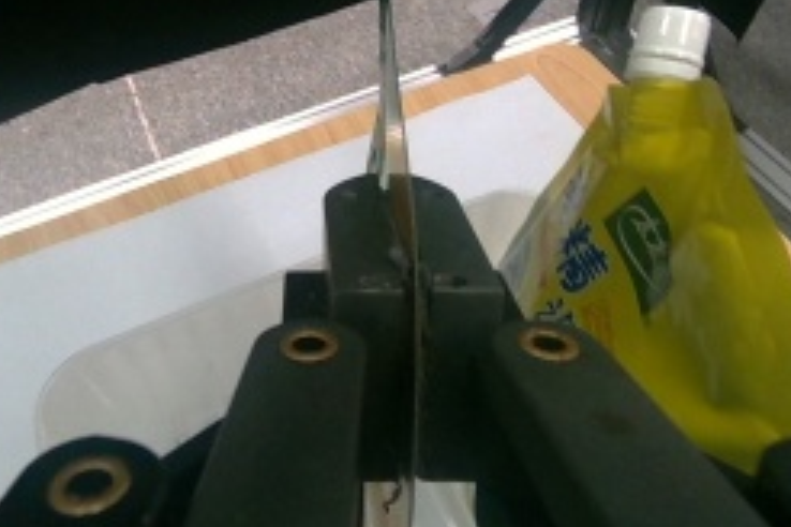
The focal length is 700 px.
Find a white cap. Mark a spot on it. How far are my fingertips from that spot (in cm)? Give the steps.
Where the fingertips would meet: at (378, 232), depth ~ 11.2 cm
White cap: at (673, 24), depth ~ 20.4 cm
Ahead = object depth - fingertip depth = 20.4 - 11.2 = 9.2 cm
Right of the fingertips ~ 9.4 cm
Down from the fingertips ~ -5.6 cm
Straight-line distance = sqrt(ahead**2 + right**2 + down**2) = sqrt(9.2**2 + 9.4**2 + (-5.6)**2) = 14.3 cm
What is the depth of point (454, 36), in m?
1.498
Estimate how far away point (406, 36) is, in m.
1.510
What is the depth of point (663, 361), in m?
0.182
